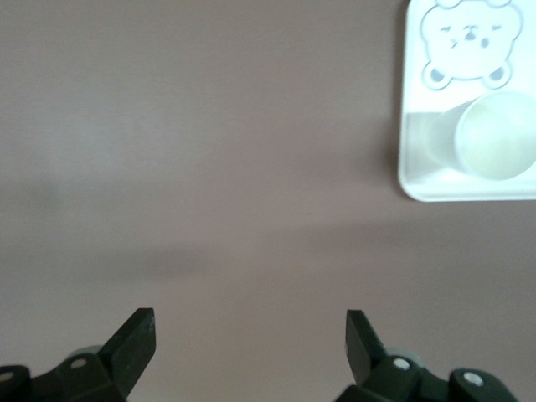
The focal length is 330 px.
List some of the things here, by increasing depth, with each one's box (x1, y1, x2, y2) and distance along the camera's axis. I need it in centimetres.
- white tray: [399, 0, 536, 202]; 33.1 cm
- white cup: [425, 90, 536, 180]; 33.9 cm

